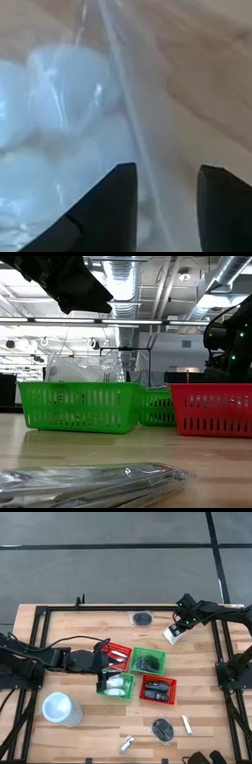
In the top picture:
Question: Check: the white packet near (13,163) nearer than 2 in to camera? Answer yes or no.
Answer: No

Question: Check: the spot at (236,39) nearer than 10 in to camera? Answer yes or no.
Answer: Yes

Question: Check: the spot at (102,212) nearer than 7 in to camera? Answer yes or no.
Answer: Yes

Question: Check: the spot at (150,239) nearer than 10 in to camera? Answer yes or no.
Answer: Yes

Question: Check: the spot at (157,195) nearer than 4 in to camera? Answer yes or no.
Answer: No

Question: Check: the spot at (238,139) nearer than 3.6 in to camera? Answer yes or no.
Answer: No

